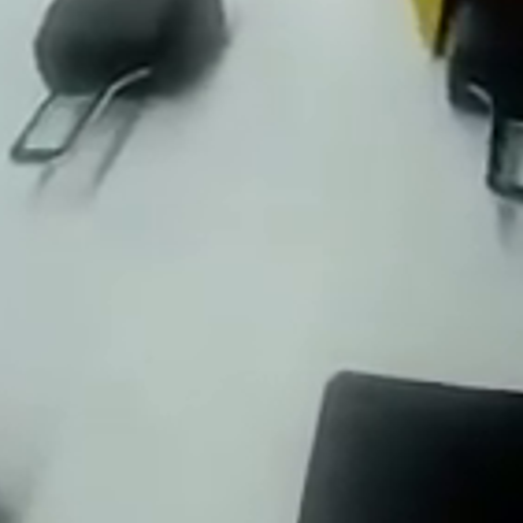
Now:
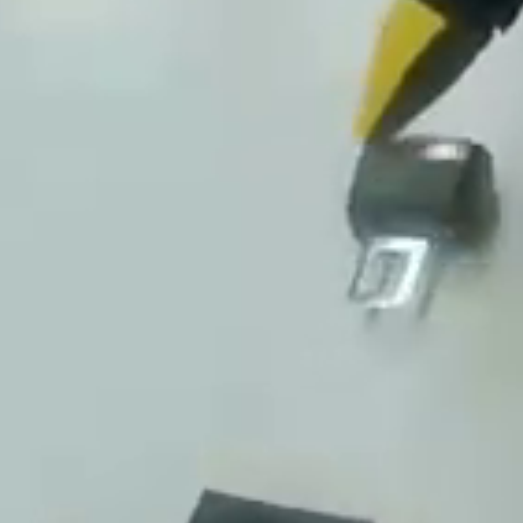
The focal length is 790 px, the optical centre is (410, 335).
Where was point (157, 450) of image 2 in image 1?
out of view
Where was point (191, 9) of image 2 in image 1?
out of view
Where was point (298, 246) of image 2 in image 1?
out of view
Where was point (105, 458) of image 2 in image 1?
out of view
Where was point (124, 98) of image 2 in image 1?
out of view
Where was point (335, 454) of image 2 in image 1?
out of view
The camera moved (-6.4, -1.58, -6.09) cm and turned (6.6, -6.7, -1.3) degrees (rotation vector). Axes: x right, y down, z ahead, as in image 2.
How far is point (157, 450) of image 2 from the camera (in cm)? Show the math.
In image 1: out of view, so can't triangulate
Estimated depth ≈ 24.3 cm
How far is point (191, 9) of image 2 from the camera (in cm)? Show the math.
In image 1: out of view, so can't triangulate
Estimated depth ≈ 49.2 cm
